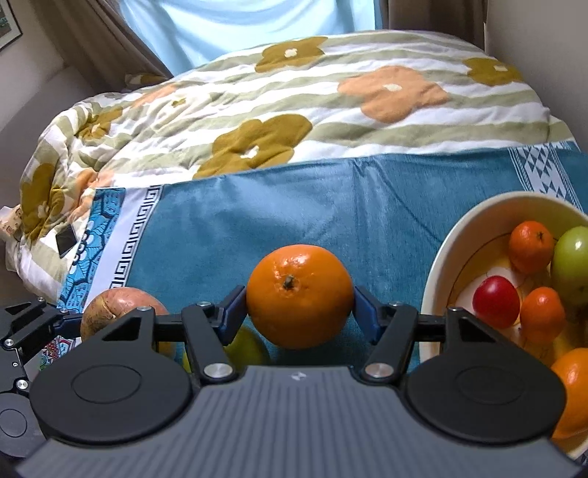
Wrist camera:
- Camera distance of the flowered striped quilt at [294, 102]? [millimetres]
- That's 668 millimetres.
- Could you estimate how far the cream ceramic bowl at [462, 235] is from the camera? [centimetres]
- Maybe 15.4 centimetres.
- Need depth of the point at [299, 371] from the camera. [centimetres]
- Close to 5.8 centimetres.
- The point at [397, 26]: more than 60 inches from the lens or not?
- no
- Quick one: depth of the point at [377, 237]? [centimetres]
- It's 20.3 centimetres away.
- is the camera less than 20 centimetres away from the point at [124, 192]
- no
